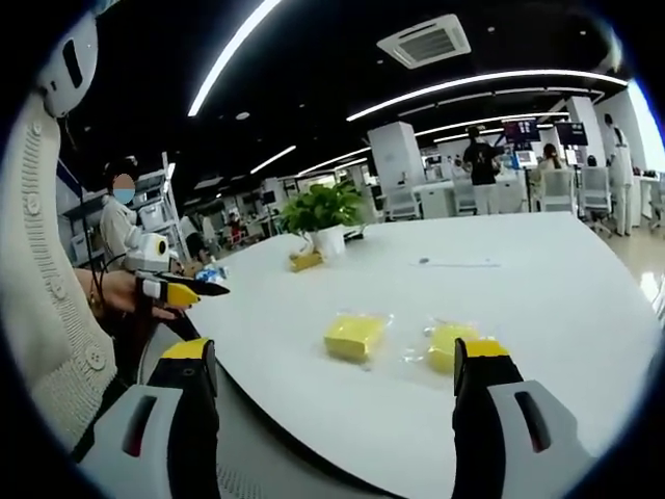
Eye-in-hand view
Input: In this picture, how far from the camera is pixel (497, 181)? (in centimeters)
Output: Roughly 228cm
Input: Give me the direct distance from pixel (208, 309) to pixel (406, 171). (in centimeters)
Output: Roughly 520cm
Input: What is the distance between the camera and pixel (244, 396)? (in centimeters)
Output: Roughly 31cm
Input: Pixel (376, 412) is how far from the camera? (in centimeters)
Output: Roughly 23cm
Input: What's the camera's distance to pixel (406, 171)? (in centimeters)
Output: Roughly 493cm
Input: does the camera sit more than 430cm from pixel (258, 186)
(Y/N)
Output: Y
